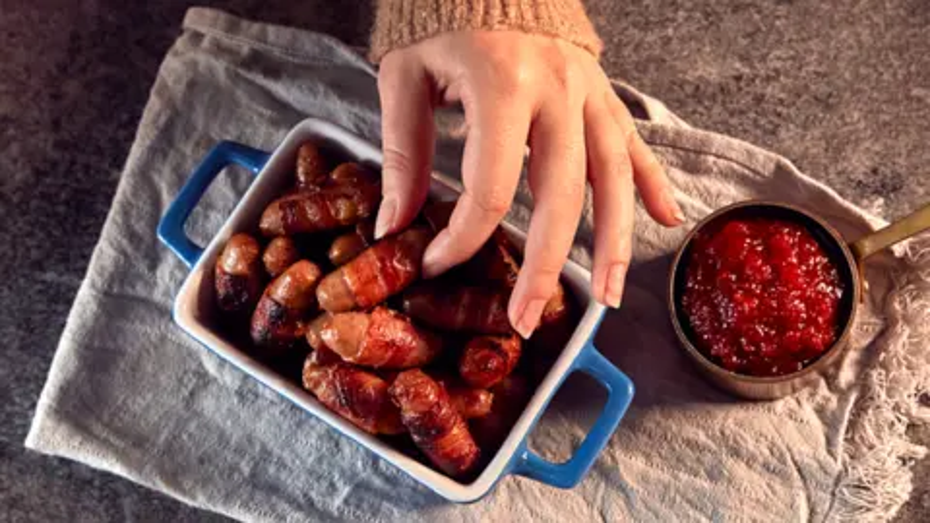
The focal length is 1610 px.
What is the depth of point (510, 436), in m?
0.670
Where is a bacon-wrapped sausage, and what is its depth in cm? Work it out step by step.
Pixel: (380, 339)
Edge pixels: (322, 330), (440, 349)
Size in the image = √((440 − 322)² + (349 − 330)²) = 120 px
Actual size ≈ 4.9 cm
Depth = focal length × actual size / size in the image = 1610 × 4.9 / 120 = 65.7 cm
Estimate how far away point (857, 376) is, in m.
0.738
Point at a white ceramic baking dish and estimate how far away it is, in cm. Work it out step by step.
Pixel: (248, 217)
Edge pixels: (179, 194), (597, 454)
Size in the image = √((597 − 179)² + (454 − 194)²) = 492 px
Actual size ≈ 21.0 cm
Depth = focal length × actual size / size in the image = 1610 × 21.0 / 492 = 68.7 cm
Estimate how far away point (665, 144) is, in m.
0.766
